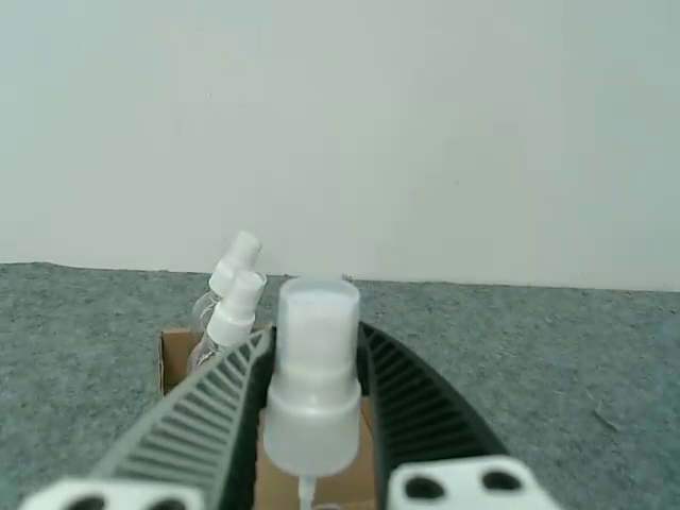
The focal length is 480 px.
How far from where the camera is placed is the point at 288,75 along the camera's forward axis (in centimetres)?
42.3

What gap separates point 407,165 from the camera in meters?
0.499

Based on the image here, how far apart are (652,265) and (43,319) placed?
715mm

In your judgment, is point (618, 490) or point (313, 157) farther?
point (313, 157)

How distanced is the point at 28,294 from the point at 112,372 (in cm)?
13.0

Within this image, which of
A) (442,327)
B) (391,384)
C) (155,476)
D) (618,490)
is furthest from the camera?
(442,327)

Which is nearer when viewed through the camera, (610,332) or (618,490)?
(618,490)

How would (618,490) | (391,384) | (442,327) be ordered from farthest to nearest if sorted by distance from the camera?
(442,327), (618,490), (391,384)

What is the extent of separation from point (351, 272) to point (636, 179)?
35.1cm

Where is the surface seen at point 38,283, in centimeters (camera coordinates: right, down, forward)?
(-27.9, 2.3, 44.9)

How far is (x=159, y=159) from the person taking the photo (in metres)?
0.447

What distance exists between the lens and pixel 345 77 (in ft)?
1.422

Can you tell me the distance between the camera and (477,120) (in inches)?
19.08

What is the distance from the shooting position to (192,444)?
0.273ft

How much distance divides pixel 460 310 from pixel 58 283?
1.288 ft

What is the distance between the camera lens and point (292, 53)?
413 mm

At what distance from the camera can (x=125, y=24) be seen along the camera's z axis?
0.378 metres

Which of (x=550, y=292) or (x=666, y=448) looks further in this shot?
(x=550, y=292)

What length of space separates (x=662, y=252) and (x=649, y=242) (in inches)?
1.28

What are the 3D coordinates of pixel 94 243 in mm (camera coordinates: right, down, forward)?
(-243, -15, 480)

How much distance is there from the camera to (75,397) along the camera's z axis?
0.352m

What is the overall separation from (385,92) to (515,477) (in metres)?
0.421

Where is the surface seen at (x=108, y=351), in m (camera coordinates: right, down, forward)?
(-0.188, 0.076, 0.395)
